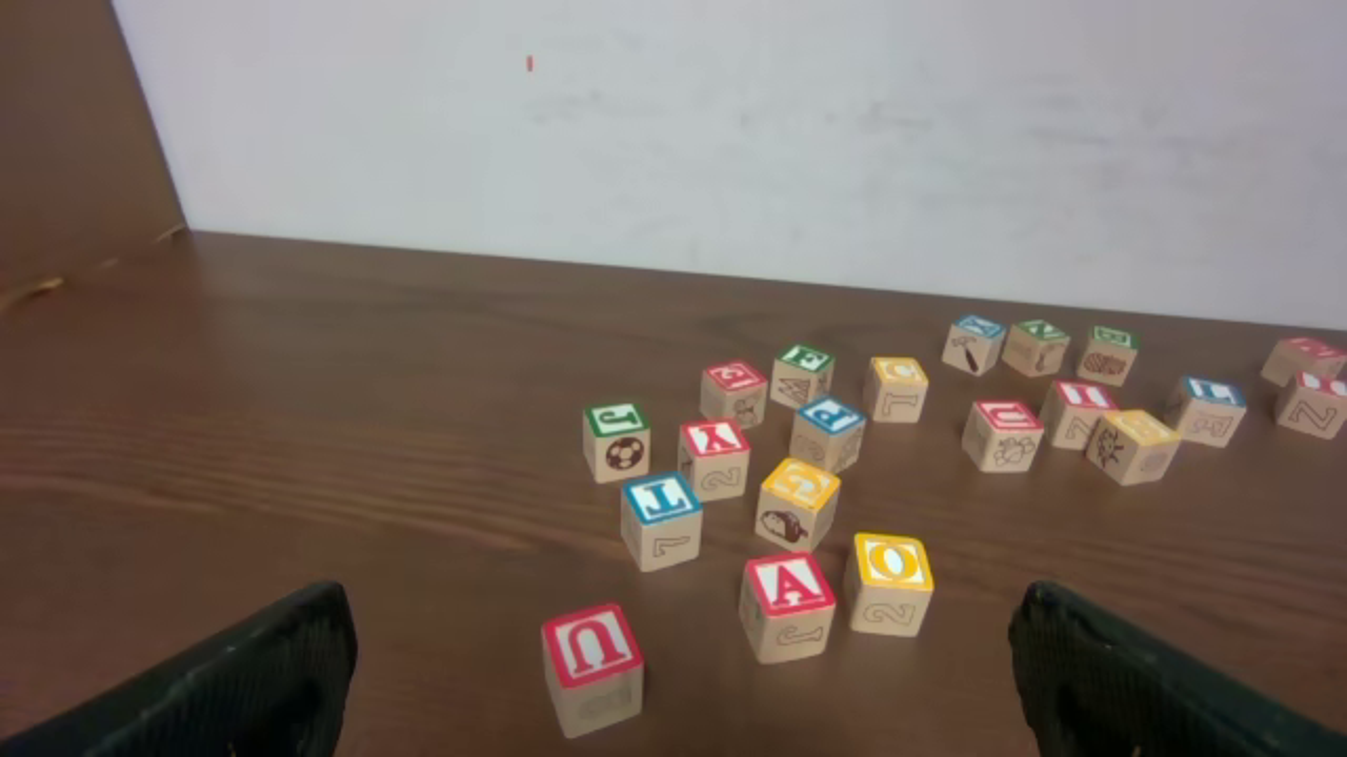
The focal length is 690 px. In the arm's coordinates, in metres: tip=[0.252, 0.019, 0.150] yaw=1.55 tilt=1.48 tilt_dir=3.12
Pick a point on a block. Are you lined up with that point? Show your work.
Block: at (790, 589)
Spot straight below the gripper: below the picture
Gap right in the picture ≈ 0.053 m
Gap up in the picture ≈ 0.127 m
Picture right, in the arm's axes = (cos(yaw), sin(yaw)) = (cos(1.55), sin(1.55)) = (0.021, 1.000)
Picture up, in the arm's axes = (-sin(yaw), cos(yaw)) = (-1.000, 0.021)
Move = gap right · picture right + gap up · picture up = 0.053 · (0.021, 1.000) + 0.127 · (-1.000, 0.021) = (-0.126, 0.056) m
Goal = tip + move = (0.252, 0.019) + (-0.126, 0.056) = (0.126, 0.075) m
Length of the move = √((-0.126)² + 0.056²) = 0.138 m
Lined up (within 0.02 m)? 0.138 ≥ 0.02, so no
